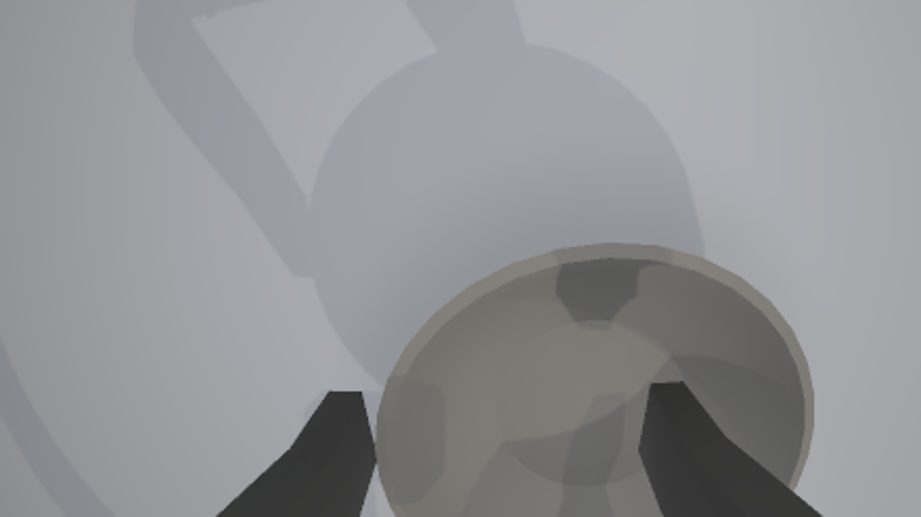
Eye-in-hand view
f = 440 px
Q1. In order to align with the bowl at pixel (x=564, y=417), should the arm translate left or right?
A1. Pretty sure it's right.

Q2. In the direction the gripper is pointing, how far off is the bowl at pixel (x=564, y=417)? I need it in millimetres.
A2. Approximately 23 millimetres.

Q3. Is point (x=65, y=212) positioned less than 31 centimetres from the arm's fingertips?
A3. Yes.

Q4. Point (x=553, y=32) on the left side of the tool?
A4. No.

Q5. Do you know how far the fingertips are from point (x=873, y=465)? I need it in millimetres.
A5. About 165 millimetres.

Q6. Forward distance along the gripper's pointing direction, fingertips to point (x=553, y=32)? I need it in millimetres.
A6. About 42 millimetres, forward only.

